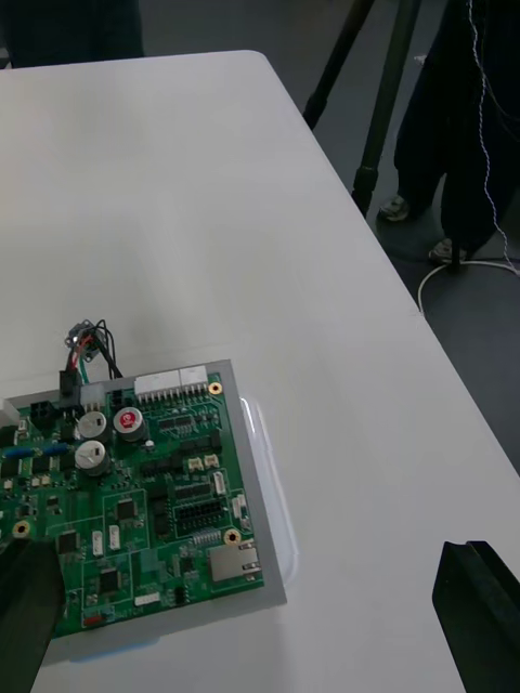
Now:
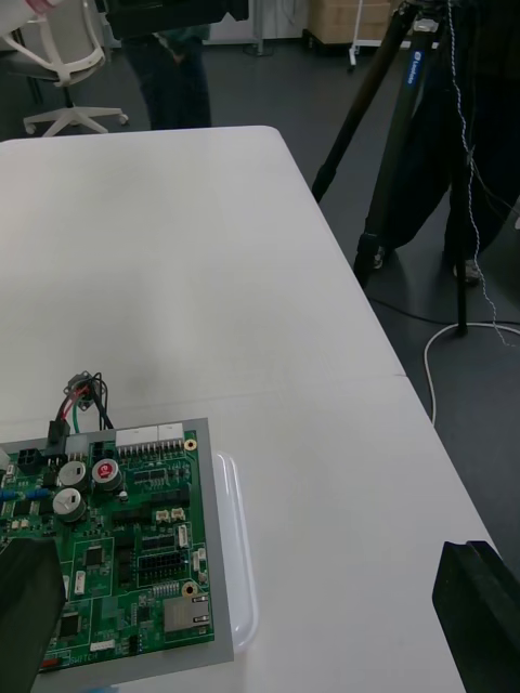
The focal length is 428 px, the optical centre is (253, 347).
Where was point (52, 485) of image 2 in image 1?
[70, 439]
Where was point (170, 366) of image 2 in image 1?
[173, 312]
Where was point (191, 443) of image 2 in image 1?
[216, 386]
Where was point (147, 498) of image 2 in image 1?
[176, 446]
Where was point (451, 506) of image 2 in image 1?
[473, 439]
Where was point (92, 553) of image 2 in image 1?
[123, 507]
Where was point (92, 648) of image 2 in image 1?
[137, 602]
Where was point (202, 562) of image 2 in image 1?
[242, 508]
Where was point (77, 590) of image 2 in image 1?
[112, 545]
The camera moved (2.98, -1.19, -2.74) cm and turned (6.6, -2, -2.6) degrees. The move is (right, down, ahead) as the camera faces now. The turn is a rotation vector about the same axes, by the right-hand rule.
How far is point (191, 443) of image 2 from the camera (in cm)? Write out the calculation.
Same point in image 1: (216, 386)
Lens distortion: small
With the camera's turn undone = (216, 386) rotated by (-6.6, 2, 2.6) degrees = (228, 435)
Parallax in x = 228 - 191 = 37 px
Pixels from centre = 228 - 253 = -25 px
Depth = (focal length * move right - pixels from centre * move ahead) / parallax = (428 * 2.98 - (-25) * (-2.74)) / 37 = (1275.44 - 68.5) / 37 = 1206.94 / 37 = 32.6 cm
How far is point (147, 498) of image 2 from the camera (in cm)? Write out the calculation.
Same point in image 1: (176, 446)
Lens distortion: small
With the camera's turn undone = (176, 446) rotated by (-6.6, 2, 2.6) degrees = (183, 495)
Parallax in x = 183 - 147 = 36 px
Pixels from centre = 183 - 253 = -70 px
Depth = (focal length * move right - pixels from centre * move ahead) / parallax = (428 * 2.98 - (-70) * (-2.74)) / 36 = (1275.44 - 191.8) / 36 = 1083.64 / 36 = 30.1 cm
